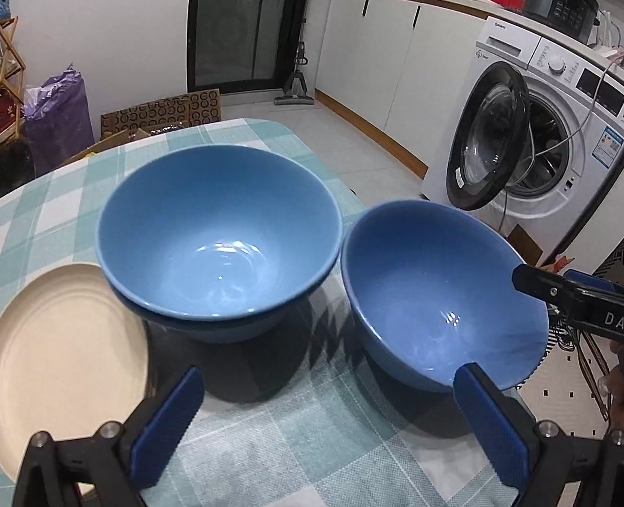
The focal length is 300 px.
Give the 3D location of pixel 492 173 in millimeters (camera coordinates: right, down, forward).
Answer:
(439, -208, 621)

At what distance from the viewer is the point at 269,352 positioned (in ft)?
0.741

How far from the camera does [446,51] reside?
3.105 feet

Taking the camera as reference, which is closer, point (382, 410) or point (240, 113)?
point (382, 410)

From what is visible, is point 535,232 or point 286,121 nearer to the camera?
point 535,232

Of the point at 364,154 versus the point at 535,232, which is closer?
the point at 535,232

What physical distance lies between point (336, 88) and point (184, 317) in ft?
6.337

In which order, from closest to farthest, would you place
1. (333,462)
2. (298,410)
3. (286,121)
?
(333,462), (298,410), (286,121)

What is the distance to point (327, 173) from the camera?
417 millimetres

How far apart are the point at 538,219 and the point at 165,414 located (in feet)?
3.470

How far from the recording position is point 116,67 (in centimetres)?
76.3

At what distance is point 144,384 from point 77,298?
137 mm

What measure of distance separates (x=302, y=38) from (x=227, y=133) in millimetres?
1635

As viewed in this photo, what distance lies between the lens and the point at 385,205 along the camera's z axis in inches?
9.18

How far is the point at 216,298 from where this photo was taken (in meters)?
0.232

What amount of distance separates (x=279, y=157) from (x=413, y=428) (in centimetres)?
24.4

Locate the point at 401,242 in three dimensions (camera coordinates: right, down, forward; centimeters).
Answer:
(7.9, -1.1, 25.4)

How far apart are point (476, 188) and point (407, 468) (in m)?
0.730

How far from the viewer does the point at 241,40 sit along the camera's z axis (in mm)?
1467

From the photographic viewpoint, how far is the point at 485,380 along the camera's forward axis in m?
0.082

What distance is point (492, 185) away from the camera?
0.605 meters

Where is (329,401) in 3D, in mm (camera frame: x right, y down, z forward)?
(12, 110, 203)

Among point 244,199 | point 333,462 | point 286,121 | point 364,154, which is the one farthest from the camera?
point 286,121
